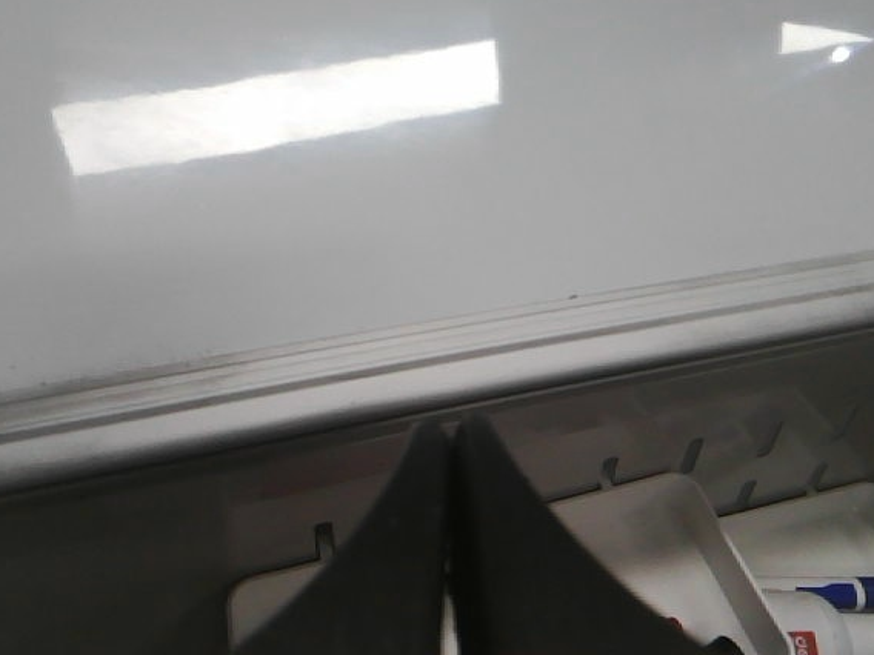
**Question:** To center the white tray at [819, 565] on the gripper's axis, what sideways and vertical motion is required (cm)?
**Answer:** right by 18 centimetres, down by 20 centimetres

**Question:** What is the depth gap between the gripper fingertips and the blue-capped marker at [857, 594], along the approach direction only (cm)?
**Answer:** 18 centimetres

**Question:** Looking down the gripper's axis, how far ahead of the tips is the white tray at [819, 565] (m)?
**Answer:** 0.20 metres

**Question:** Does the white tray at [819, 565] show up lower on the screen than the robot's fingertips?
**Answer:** yes

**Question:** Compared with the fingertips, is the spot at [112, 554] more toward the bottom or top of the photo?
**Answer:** bottom

